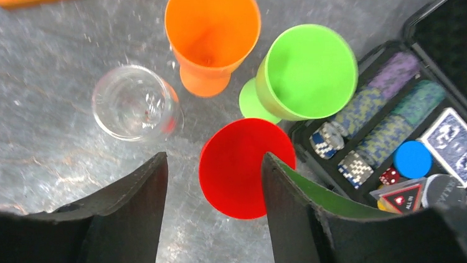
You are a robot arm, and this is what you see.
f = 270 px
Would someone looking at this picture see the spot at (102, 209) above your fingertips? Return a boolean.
False.

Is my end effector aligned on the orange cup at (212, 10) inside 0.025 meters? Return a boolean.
True

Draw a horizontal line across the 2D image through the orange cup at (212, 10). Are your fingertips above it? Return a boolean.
False.

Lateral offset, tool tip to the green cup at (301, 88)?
Right 0.102 meters.

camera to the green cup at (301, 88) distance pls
0.321 meters.

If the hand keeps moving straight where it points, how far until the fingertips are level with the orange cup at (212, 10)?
0.182 meters.

